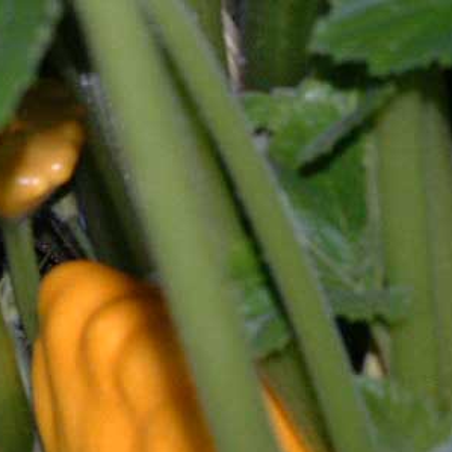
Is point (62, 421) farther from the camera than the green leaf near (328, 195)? yes
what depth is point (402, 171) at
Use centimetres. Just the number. 96.0
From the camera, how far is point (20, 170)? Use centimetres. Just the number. 114.1
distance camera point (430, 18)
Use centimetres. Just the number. 90.7
